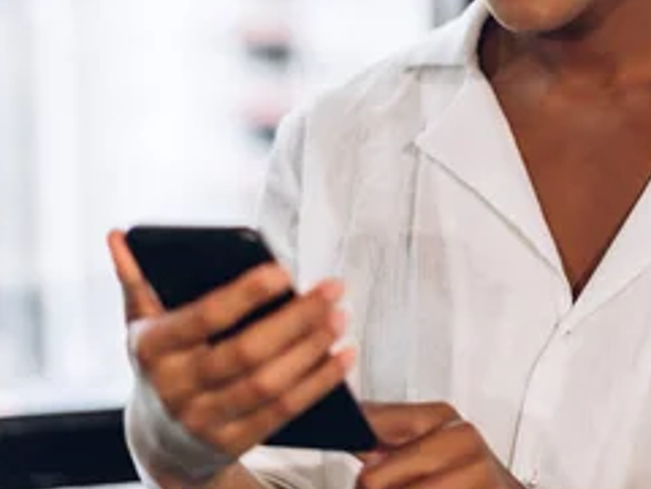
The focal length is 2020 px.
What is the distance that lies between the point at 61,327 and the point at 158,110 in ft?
0.78

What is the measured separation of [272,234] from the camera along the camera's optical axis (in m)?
1.28

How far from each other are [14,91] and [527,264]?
3.79 ft

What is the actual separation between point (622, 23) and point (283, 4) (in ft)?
2.69

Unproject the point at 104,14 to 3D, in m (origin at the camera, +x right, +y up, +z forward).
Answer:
(-0.23, 0.24, 2.16)

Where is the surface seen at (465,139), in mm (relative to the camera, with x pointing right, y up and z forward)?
(85, 64, 1232)

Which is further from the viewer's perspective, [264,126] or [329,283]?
[264,126]

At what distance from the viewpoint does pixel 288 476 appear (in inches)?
48.6

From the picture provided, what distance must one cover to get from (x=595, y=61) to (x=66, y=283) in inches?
37.8

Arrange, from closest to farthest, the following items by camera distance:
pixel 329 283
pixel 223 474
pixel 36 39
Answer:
pixel 329 283, pixel 223 474, pixel 36 39

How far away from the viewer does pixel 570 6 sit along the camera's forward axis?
3.65ft

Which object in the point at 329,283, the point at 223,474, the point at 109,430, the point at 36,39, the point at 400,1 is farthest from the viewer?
the point at 36,39

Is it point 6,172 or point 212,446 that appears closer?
point 212,446

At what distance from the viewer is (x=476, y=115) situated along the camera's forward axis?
1.24 metres

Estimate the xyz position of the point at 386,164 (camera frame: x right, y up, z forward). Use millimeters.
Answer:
(38, 50, 1260)

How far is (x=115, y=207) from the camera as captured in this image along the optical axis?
2.14m

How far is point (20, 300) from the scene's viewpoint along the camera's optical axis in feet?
7.01

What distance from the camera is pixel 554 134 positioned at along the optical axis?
1.25 m

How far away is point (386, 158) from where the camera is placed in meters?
1.26

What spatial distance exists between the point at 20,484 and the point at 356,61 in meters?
0.66

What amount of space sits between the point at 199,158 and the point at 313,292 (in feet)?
3.58

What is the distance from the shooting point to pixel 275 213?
50.5 inches

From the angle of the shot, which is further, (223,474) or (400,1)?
(400,1)
